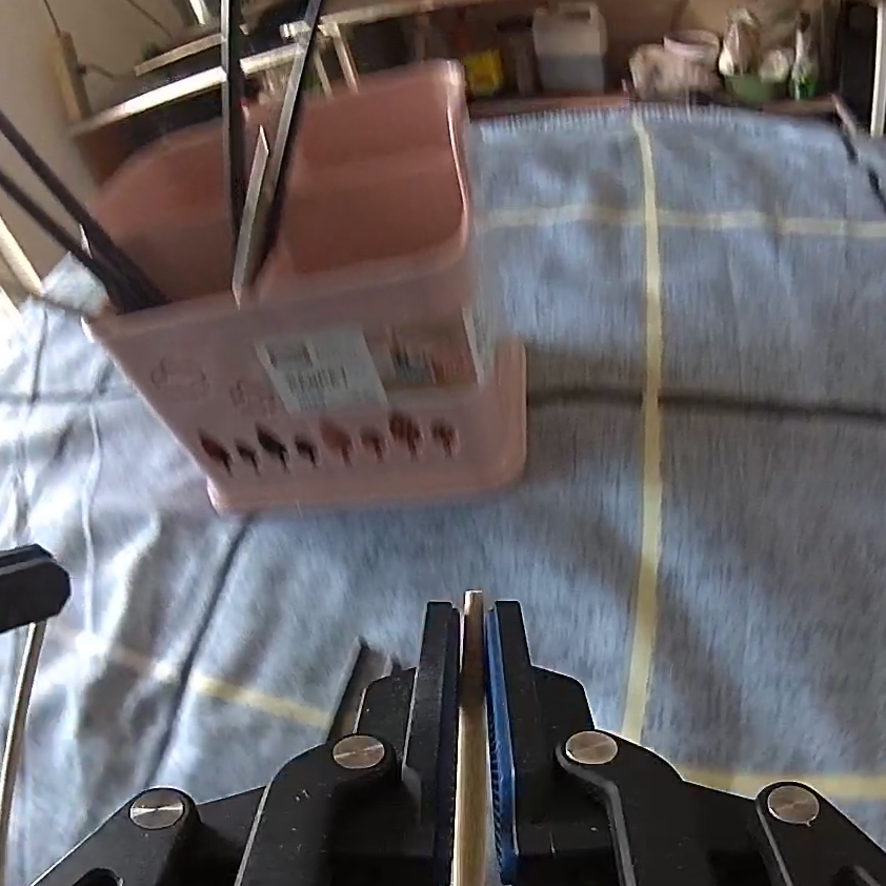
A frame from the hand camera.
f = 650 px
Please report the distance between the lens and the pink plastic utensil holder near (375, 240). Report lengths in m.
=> 0.221 m
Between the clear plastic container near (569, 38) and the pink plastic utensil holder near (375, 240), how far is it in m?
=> 1.331 m
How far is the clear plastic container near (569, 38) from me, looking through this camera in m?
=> 1.204 m
